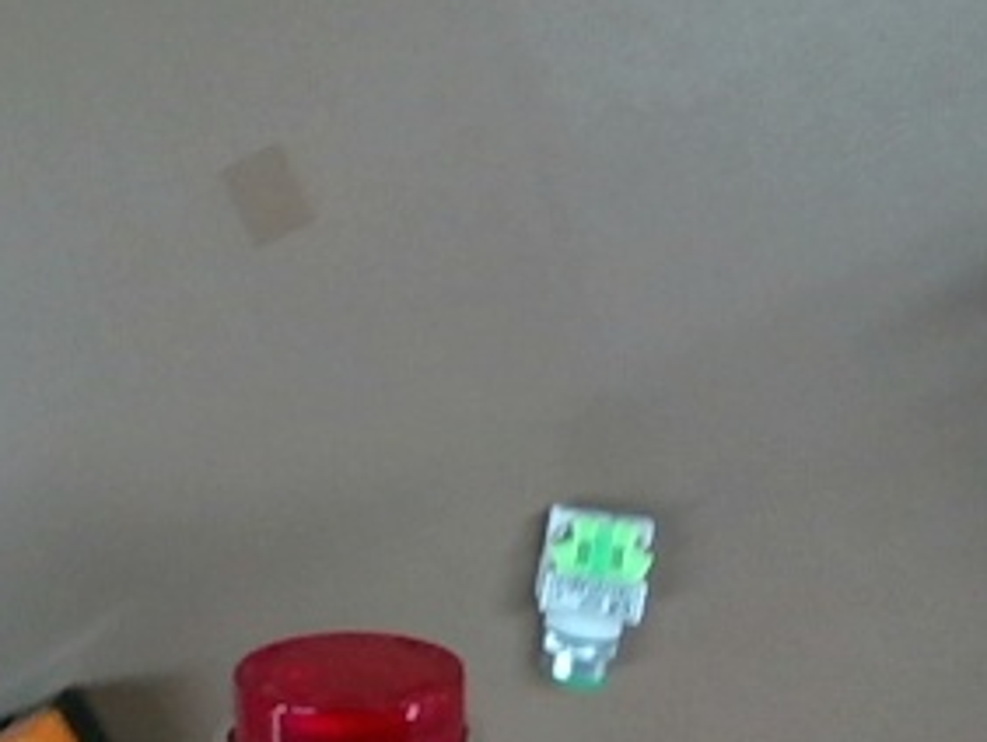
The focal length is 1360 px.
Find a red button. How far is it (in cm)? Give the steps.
Location: (337, 705)
Opposite edges: (236, 708), (463, 708)
Span in the image = 463 - 236 = 227 px
True span ≈ 2.2 cm
Distance = focal length · true span / span in the image = 1360 · 2.2 / 227 = 13.2 cm
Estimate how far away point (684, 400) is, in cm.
49.6
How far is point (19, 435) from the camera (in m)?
0.493
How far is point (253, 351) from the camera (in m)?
0.488
